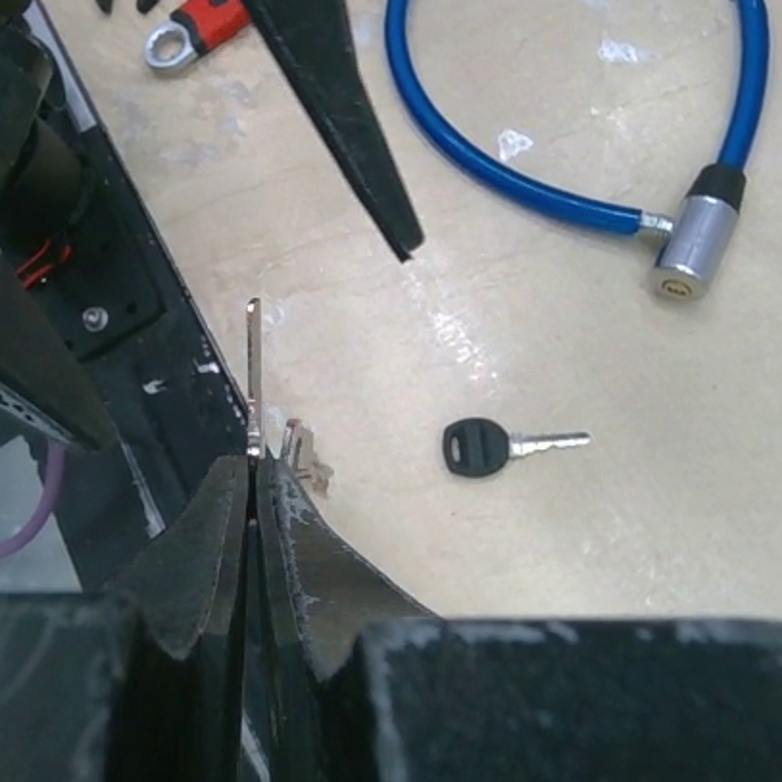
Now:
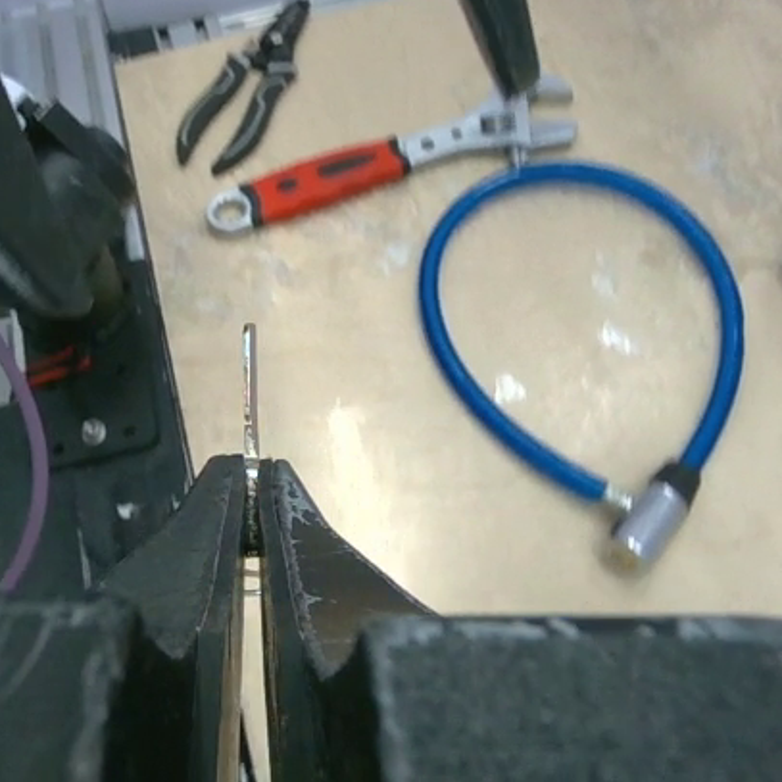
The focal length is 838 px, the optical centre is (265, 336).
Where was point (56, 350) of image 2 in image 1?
[35, 248]
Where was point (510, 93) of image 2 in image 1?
moved
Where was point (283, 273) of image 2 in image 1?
[243, 95]
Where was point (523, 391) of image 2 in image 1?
[529, 140]
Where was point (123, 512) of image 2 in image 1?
[150, 388]
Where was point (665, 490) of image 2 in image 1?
[707, 202]
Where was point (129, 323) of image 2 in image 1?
[99, 197]
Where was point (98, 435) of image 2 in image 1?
[101, 321]
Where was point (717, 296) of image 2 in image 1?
out of view
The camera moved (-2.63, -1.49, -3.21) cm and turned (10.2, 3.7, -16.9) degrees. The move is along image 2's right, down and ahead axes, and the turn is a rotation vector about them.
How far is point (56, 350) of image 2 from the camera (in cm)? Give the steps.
In image 1: (35, 248)
Lens distortion: small
Without the rotation = (35, 248) rotated by (-10.2, -3.7, 16.9) degrees = (-7, 324)
Disparity in x = -7 − 56 = -63 px
Pixels from centre = -7 − 265 = -272 px
Depth = (focal length × move right − pixels from centre × move ahead) ÷ disparity = (838 × (-2.63) − (-272) × (-3.21)) ÷ (-63) = (-2203.94 − 873.12) ÷ (-63) = -3077.06 ÷ (-63) = 48.8 cm
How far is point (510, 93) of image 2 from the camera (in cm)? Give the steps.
In image 1: it moved, so can't triangulate
Depth by eye ≈ 12.9 cm
